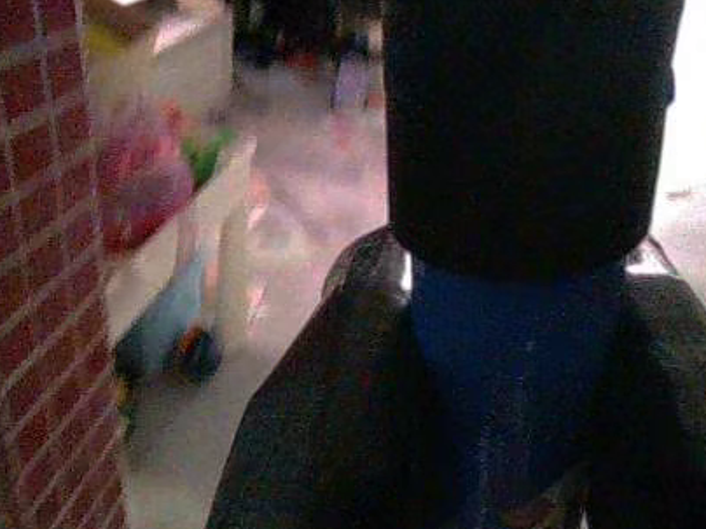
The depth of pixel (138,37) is 1062 millimetres.
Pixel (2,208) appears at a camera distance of 527 millimetres.
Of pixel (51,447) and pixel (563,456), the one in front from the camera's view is pixel (563,456).
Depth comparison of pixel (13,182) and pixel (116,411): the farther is pixel (116,411).
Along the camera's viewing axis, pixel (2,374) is 578 millimetres out.
